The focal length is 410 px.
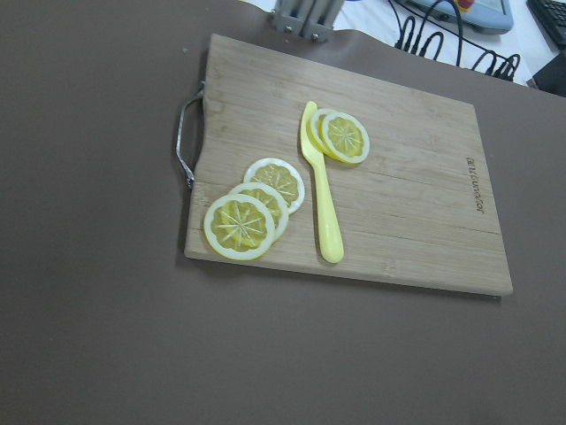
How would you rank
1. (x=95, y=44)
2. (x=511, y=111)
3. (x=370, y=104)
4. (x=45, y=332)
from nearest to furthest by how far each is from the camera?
(x=45, y=332) → (x=95, y=44) → (x=370, y=104) → (x=511, y=111)

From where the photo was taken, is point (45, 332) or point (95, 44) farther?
point (95, 44)

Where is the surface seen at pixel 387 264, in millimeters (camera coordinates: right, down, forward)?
(98, 47, 385)

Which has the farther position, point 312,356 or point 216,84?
point 216,84

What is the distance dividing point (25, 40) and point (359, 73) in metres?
0.350

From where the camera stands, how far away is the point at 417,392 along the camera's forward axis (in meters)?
0.362

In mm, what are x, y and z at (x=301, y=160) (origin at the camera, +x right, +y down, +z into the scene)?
(18, -52, 399)

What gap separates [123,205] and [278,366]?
0.185 meters

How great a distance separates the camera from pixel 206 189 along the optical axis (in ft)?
1.165

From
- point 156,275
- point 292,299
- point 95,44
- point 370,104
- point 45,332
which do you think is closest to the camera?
point 45,332

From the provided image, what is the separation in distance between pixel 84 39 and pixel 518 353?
0.528 metres

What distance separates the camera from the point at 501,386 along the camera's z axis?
1.280ft

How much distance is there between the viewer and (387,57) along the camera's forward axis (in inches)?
20.57

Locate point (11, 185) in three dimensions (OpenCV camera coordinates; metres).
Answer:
(-0.214, -0.023, 0.323)

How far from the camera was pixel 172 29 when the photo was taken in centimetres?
43.3

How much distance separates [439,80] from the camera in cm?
53.7

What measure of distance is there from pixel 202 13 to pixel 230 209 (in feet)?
0.813

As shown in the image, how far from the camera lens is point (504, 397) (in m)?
0.387

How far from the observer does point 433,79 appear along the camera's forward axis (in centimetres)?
53.4

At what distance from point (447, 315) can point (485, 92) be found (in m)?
0.328

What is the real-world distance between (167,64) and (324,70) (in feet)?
0.552

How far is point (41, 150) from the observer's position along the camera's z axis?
0.341 m

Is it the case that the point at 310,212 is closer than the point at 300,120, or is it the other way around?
the point at 310,212
